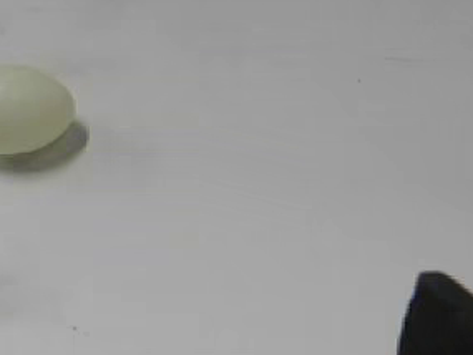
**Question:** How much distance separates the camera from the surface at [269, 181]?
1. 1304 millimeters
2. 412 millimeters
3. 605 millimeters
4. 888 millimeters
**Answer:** 2

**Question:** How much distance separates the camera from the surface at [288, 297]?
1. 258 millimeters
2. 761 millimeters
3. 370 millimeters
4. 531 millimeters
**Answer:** 3

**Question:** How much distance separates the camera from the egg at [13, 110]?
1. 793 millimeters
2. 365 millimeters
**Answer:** 2

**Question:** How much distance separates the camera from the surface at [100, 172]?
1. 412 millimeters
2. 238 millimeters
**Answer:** 1

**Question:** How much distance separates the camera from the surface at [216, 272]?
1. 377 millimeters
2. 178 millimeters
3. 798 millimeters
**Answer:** 1

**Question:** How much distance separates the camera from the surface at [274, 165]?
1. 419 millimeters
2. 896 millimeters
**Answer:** 1

